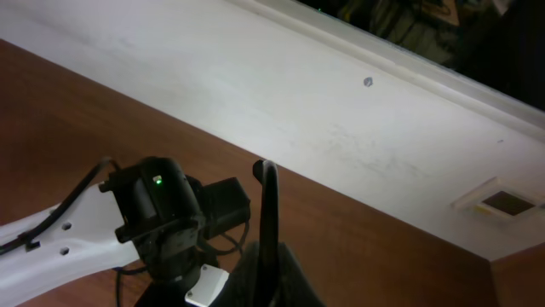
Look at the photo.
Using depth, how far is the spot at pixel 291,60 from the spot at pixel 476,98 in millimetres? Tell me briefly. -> Estimated: 340 mm.
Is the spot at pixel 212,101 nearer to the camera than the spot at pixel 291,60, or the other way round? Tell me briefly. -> Going with the spot at pixel 291,60.
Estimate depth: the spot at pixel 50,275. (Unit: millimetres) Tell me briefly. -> Depth: 199 mm.
